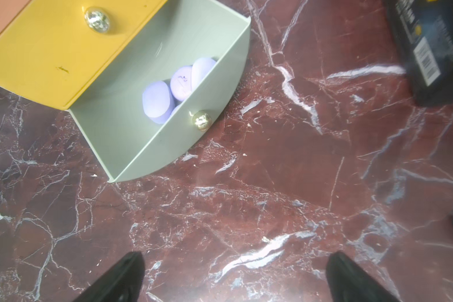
Need to move the gripper away from the lilac cases at [159, 99] — which way sideways should it go?
right
To get the yellow drawer at [60, 45] over to the lilac cases at [159, 99], would it have to go right or left in the image?
right
To bring the yellow drawer at [60, 45] over to the lilac cases at [159, 99], does the robot need to move it down or up in the image?
down
